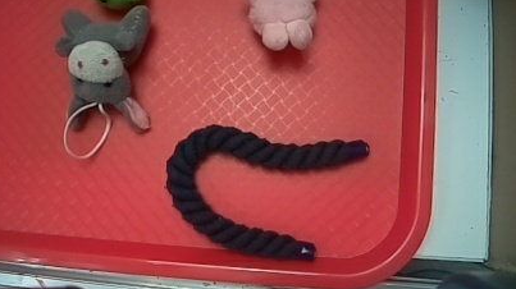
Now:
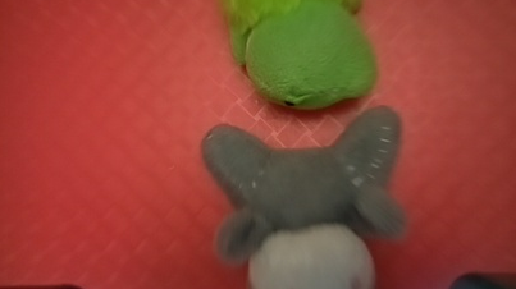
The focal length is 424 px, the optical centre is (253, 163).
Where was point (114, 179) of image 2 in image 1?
[22, 42]
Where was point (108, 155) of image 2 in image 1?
[21, 30]
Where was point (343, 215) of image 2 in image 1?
[110, 40]
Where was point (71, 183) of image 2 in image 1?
[0, 42]
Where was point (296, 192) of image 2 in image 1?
[92, 31]
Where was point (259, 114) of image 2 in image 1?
[98, 15]
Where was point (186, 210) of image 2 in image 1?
[55, 59]
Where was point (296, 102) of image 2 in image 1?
out of view
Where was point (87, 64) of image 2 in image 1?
out of view
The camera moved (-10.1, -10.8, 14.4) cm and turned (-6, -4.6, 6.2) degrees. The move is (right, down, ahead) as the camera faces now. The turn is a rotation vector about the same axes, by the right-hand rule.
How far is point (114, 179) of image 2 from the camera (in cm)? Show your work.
Match in image 1: (22, 42)
Lens distortion: too large to triangulate
Depth ≈ 15.7 cm
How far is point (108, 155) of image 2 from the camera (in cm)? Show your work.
Match in image 1: (21, 30)
Lens distortion: too large to triangulate
Depth ≈ 15.7 cm
